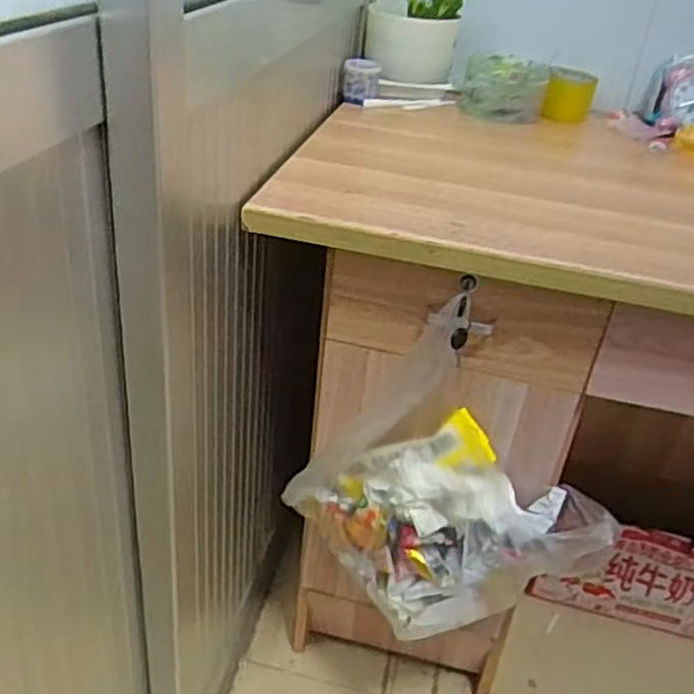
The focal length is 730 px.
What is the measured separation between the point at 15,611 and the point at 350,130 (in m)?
0.67

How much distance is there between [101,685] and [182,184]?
48.0 centimetres

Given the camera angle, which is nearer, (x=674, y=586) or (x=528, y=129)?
(x=528, y=129)

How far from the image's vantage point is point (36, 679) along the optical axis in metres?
0.55

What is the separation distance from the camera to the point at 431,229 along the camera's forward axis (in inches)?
27.14

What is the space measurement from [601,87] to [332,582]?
0.83 m

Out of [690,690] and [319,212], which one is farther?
[690,690]

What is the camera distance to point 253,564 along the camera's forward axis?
108.5cm

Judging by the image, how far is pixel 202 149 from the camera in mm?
574

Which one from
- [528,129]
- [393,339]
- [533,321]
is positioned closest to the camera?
[533,321]

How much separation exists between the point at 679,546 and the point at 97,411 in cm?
93.2

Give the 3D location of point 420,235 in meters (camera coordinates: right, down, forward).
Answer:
(0.067, -0.103, 0.675)

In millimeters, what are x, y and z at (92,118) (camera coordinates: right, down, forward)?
(-164, -148, 474)

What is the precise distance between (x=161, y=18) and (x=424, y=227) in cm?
31.7

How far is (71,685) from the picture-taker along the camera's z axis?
2.033ft

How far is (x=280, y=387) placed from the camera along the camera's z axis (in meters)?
1.05

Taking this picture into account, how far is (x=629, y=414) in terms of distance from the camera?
1.18 metres

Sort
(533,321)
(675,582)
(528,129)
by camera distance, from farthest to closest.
(675,582)
(528,129)
(533,321)

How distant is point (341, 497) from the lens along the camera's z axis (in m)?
0.83

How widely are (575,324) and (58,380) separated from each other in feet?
1.50

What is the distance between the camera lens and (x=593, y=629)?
48.19 inches

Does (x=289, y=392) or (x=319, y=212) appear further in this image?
(x=289, y=392)

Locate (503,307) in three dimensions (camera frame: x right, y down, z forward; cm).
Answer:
(15.2, -3.8, 71.3)
